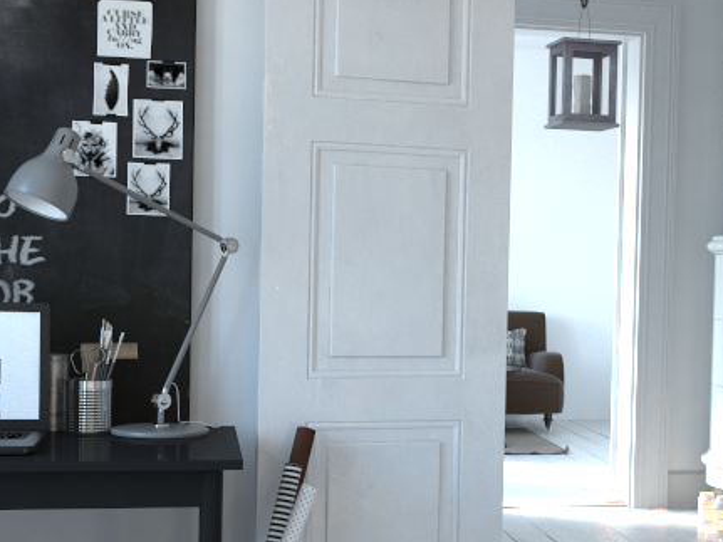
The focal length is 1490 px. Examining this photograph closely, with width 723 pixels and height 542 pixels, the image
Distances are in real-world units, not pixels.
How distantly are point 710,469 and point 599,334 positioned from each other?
433cm

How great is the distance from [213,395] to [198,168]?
23.3 inches

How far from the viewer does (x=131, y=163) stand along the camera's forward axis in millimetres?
3893

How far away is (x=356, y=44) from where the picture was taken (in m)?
3.87

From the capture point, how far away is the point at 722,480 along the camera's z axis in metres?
6.86

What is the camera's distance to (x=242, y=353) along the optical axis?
3.99 m

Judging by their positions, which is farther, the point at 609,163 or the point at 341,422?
the point at 609,163

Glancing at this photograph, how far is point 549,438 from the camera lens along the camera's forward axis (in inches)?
394

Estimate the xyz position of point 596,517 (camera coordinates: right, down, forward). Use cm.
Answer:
(110, 116, 691)

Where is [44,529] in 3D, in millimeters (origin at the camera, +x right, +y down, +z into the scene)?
(-805, 664, 3938)

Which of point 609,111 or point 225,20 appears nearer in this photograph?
point 225,20

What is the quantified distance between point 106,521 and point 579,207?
25.4ft

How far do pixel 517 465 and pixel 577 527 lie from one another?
206 centimetres

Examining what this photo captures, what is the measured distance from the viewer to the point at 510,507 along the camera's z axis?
7.16 meters

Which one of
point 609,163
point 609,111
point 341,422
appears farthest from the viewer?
point 609,163

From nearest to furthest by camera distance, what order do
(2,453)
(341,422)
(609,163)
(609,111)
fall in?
(2,453) < (341,422) < (609,111) < (609,163)

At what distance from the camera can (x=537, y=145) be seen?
36.8 ft

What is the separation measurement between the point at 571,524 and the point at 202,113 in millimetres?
3454

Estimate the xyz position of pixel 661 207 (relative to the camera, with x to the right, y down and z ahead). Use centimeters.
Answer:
(146, -31, 717)

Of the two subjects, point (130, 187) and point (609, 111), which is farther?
point (609, 111)

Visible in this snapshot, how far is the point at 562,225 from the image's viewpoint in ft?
36.9

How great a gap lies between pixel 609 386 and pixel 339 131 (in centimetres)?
778

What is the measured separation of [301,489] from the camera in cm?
362
